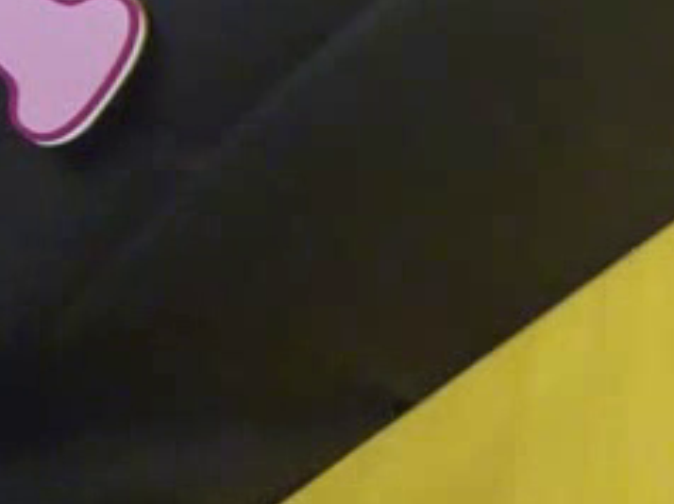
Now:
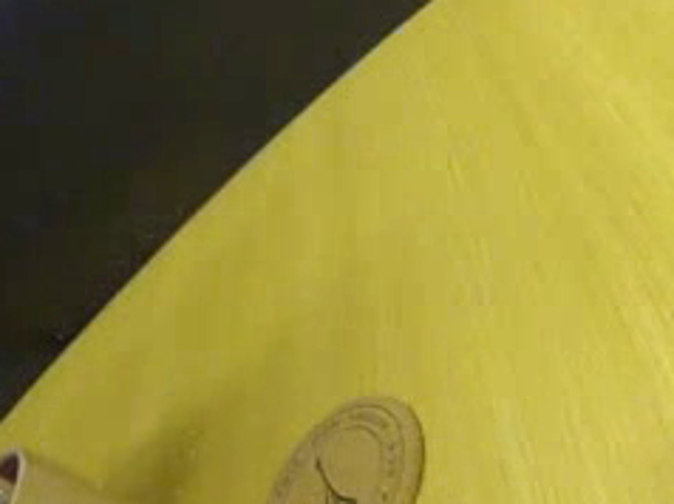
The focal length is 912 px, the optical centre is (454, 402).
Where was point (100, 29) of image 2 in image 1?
[523, 45]
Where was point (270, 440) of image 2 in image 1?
out of view
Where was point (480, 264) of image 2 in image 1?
out of view
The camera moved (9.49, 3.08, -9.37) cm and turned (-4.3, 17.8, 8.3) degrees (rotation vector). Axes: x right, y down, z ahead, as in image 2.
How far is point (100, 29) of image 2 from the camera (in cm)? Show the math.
In image 1: (523, 45)
Lens distortion: too large to triangulate
Estimated depth ≈ 51.4 cm
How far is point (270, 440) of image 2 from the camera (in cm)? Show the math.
In image 1: out of view, so can't triangulate
Estimated depth ≈ 40.5 cm
